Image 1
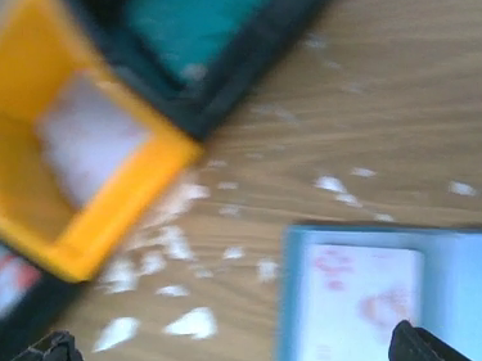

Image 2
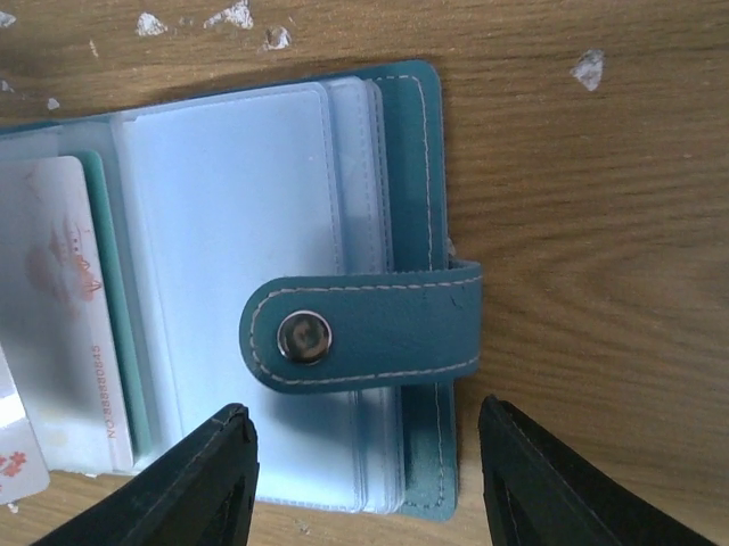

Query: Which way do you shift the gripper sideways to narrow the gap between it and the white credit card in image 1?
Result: Right
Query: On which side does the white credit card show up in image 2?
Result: Left
